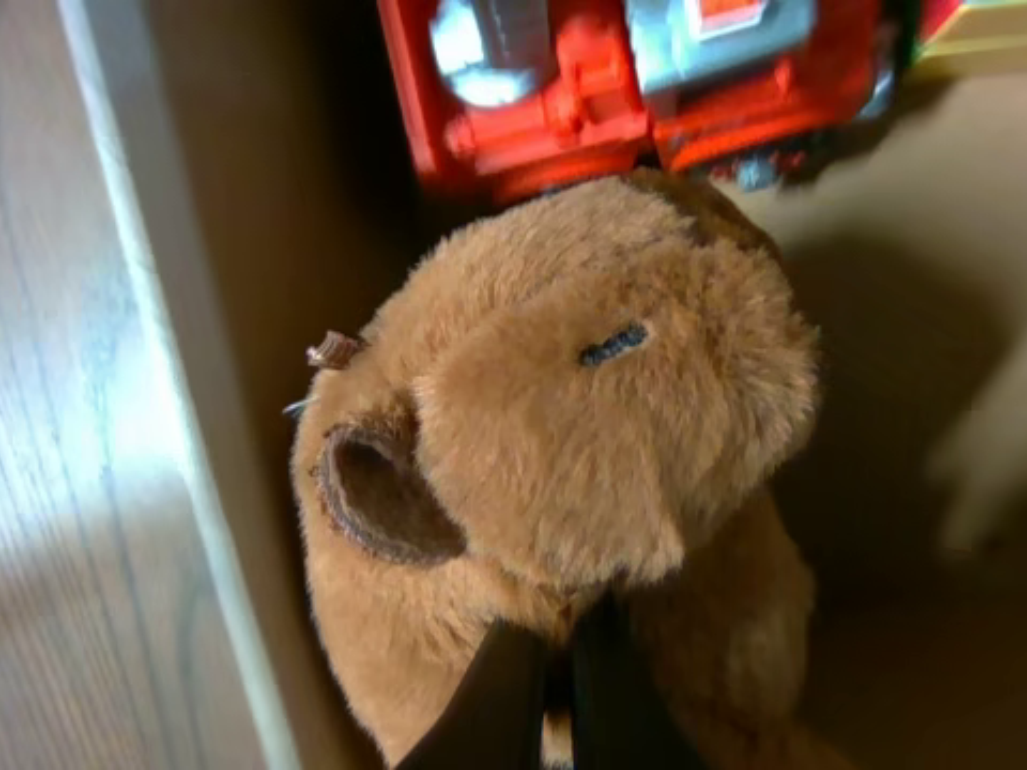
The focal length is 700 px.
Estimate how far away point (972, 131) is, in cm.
16.2
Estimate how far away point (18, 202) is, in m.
0.223
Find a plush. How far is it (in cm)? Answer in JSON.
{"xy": [557, 413], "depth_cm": 8.4}
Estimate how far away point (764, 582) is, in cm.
9.8
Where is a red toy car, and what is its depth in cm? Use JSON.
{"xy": [553, 86], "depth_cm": 13.0}
